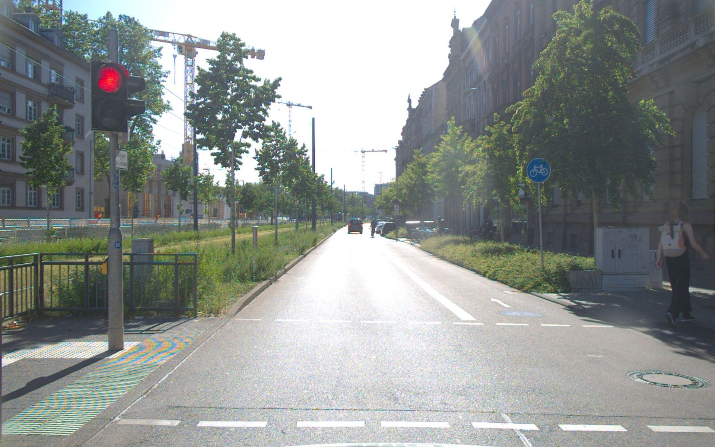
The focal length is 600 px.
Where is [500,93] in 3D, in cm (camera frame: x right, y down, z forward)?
(1007, -884, 4405)

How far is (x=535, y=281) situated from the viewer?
14.8m

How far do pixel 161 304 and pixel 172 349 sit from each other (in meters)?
2.75

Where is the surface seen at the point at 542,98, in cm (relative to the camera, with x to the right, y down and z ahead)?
(492, -318, 1653)

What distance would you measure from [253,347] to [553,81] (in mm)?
12412

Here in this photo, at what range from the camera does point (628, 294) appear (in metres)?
12.9

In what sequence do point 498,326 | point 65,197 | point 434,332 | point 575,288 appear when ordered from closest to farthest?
point 434,332 < point 498,326 < point 575,288 < point 65,197

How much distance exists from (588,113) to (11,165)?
42213 millimetres

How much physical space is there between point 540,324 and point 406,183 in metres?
47.9

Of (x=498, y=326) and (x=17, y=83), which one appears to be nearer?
(x=498, y=326)

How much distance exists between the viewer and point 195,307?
953 cm

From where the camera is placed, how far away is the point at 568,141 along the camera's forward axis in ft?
50.5

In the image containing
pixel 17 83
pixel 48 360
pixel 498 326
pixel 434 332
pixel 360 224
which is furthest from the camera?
pixel 360 224

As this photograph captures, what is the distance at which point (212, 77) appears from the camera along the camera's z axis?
1573 centimetres

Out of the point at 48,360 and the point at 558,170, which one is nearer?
the point at 48,360

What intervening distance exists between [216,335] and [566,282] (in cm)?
933

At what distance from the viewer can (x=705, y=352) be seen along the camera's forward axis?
297 inches

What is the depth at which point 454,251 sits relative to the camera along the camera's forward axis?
25860 mm

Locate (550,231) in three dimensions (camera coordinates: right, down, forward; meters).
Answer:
(10.25, 0.62, 32.84)

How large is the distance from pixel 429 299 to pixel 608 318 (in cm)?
355

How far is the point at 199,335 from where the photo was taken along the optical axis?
7884 millimetres

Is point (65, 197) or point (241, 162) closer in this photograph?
point (241, 162)

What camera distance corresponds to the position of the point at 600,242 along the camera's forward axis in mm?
14637
